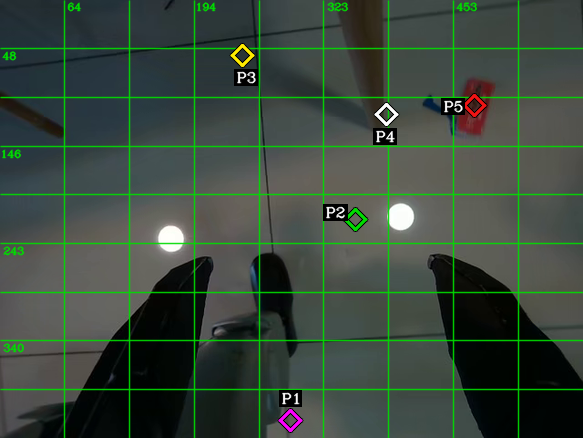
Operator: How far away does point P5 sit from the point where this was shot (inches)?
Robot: 25.6 inches.
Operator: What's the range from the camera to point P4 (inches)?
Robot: 26.2 inches.
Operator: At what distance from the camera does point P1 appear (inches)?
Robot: 26.7 inches.
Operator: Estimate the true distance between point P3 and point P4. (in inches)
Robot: 11.7 inches.
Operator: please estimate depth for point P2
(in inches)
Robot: 26.4 inches.
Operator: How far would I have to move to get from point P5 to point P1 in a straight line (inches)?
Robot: 26.1 inches.
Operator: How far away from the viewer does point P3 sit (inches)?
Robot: 27.7 inches.
